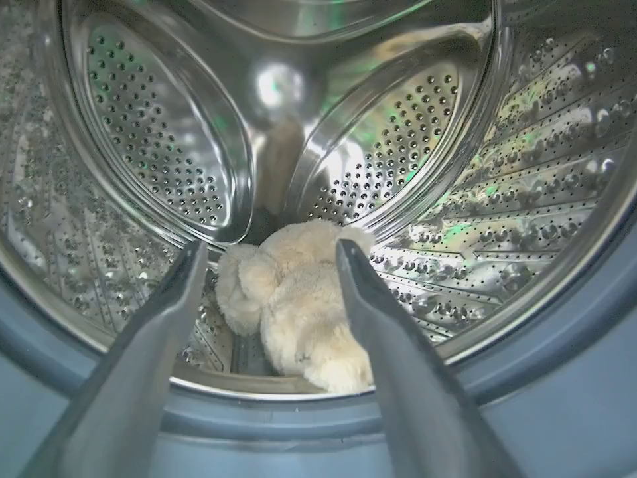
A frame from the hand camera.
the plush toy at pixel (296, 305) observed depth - 28 centimeters
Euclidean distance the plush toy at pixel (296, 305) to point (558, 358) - 17 centimeters
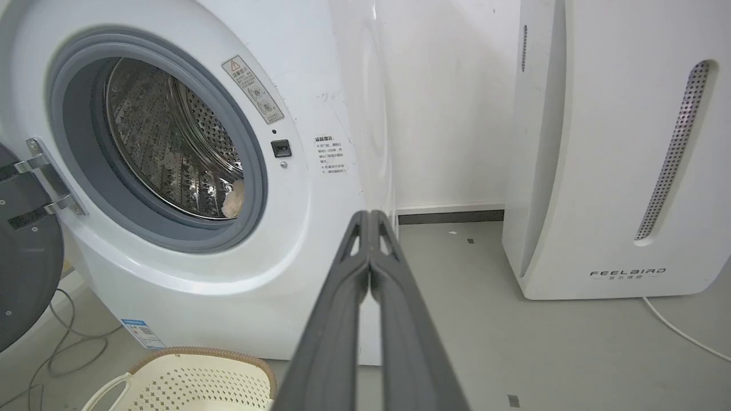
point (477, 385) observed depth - 52 centimeters
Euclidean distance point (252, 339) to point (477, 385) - 45 centimeters
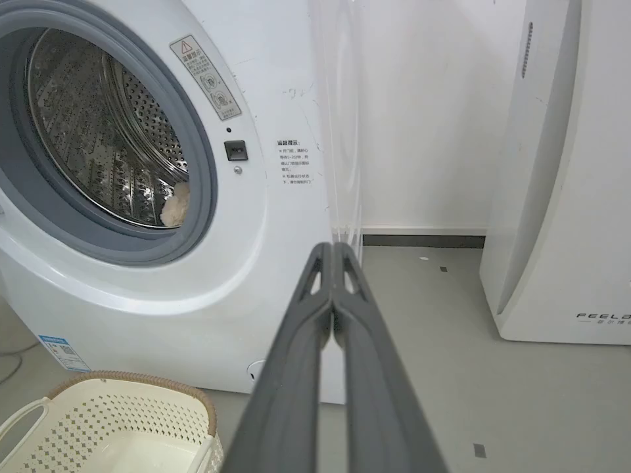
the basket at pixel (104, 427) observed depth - 56 centimeters
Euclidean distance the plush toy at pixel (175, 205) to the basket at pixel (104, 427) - 41 centimeters
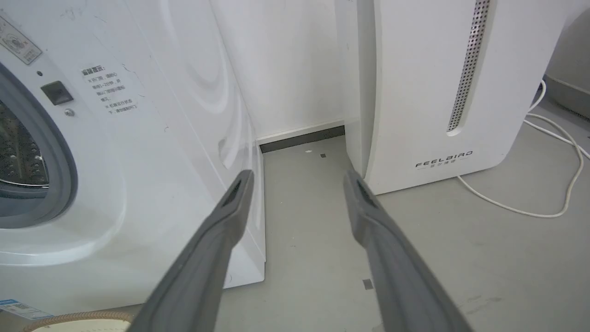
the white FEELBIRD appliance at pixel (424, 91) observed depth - 42 centimeters
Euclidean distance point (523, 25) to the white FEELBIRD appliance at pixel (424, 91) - 18 centimeters
